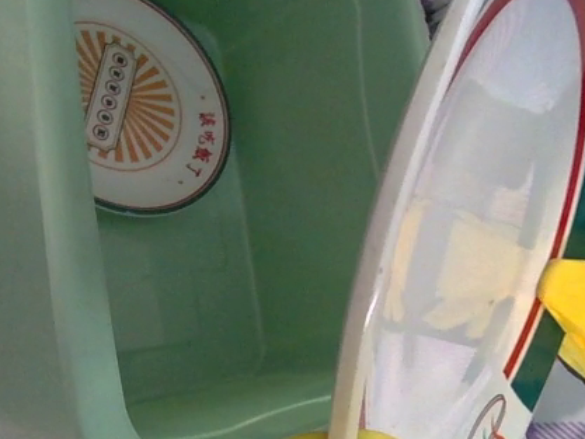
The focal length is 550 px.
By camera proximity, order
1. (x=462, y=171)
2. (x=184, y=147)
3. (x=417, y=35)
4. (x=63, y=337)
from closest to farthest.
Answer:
(x=462, y=171) < (x=63, y=337) < (x=417, y=35) < (x=184, y=147)

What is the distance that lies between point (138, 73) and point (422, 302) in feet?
1.20

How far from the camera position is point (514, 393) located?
18.6 centimetres

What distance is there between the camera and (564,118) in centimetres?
17.0

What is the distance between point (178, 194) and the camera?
427 mm

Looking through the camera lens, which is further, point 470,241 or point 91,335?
point 91,335

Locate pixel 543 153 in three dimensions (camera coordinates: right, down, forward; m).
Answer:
(0.079, -0.021, 0.169)

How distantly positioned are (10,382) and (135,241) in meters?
0.13

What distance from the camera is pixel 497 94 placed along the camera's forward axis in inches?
5.24

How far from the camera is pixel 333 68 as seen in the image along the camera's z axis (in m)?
0.42

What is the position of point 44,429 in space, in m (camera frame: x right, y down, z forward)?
(-0.149, 0.126, 0.332)

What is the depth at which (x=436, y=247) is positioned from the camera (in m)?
0.13

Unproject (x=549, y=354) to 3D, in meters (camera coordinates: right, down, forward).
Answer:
(0.098, 0.051, 0.201)

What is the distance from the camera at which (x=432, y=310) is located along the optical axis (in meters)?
0.14

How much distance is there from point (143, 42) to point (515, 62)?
0.37 meters

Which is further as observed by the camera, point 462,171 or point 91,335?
point 91,335

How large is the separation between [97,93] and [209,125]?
91 millimetres

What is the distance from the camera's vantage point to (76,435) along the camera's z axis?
171mm

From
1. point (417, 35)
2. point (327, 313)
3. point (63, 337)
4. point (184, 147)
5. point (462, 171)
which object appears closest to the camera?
point (462, 171)

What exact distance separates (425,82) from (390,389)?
8.2cm

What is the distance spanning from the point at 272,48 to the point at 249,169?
0.340 ft

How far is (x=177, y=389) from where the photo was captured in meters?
0.39

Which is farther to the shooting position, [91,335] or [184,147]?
[184,147]
